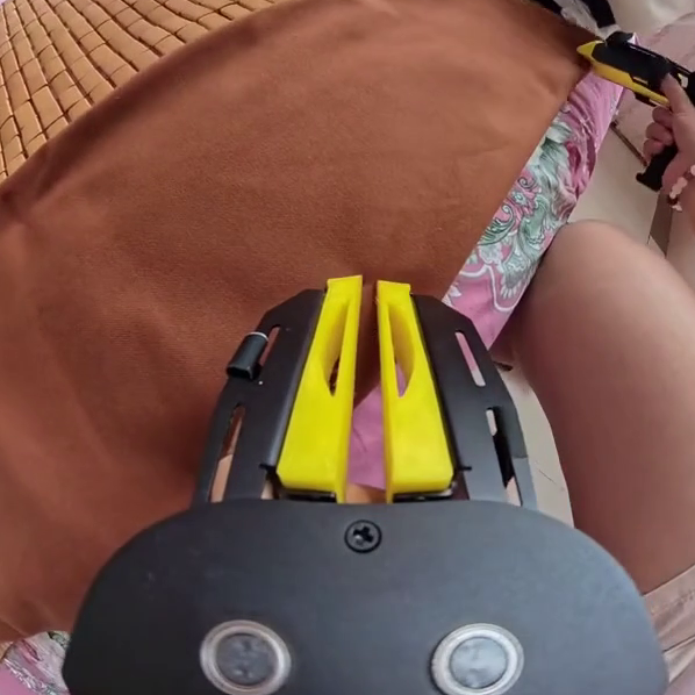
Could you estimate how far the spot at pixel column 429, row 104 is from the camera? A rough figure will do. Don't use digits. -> Nineteen centimetres.
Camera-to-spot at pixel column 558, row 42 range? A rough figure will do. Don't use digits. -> Twenty-three centimetres.
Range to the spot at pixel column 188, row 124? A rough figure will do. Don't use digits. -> Seventeen centimetres.
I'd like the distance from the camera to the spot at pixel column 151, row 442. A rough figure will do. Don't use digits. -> Sixteen centimetres.
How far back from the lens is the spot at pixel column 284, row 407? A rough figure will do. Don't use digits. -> Eight centimetres.
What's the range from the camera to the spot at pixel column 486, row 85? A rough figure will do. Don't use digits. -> Twenty centimetres.
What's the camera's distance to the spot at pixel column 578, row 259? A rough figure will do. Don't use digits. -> Twenty-two centimetres.
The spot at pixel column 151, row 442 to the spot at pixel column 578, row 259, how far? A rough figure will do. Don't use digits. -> Thirty-two centimetres.
